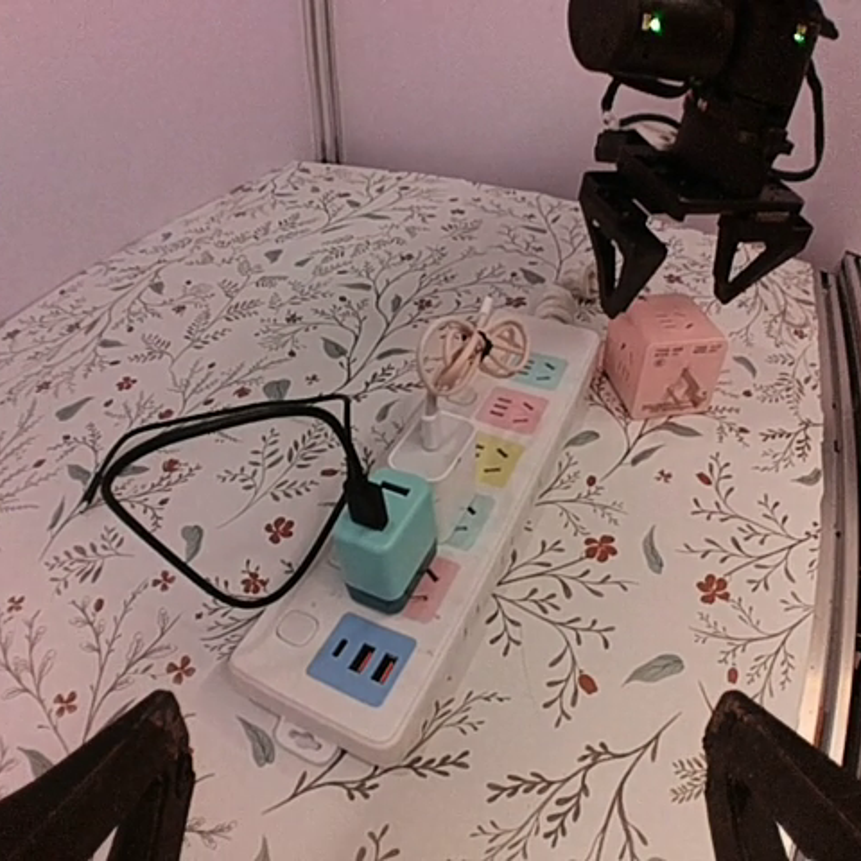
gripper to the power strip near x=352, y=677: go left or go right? Left, no doubt.
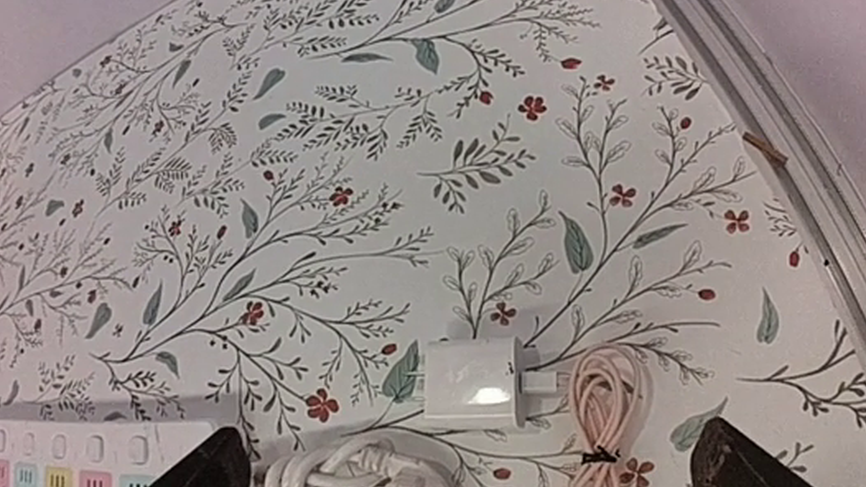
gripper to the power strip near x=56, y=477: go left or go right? Left, no doubt.
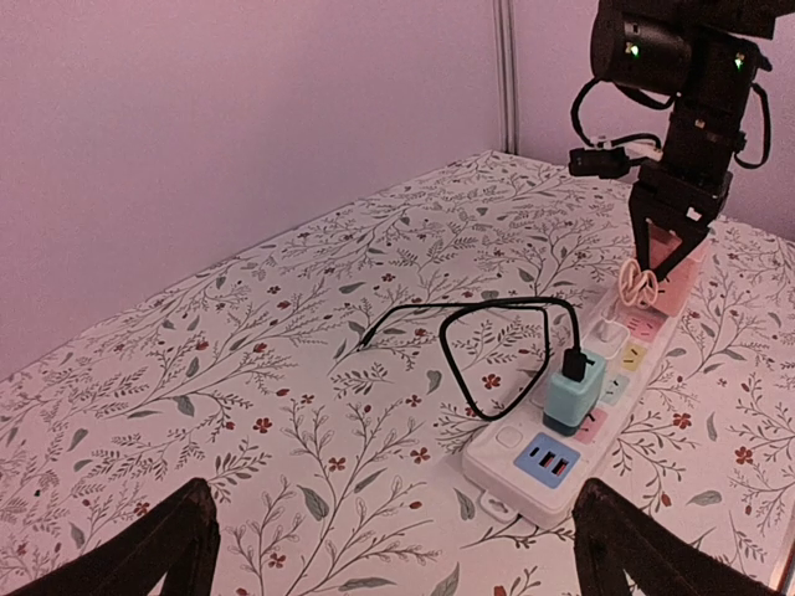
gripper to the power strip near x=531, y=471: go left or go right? Right, no doubt.
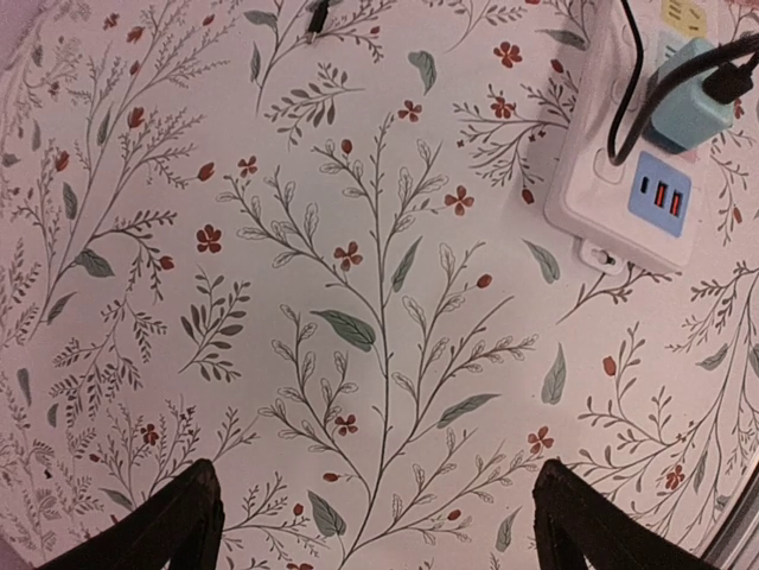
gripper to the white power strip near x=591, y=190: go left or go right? Right, no doubt.
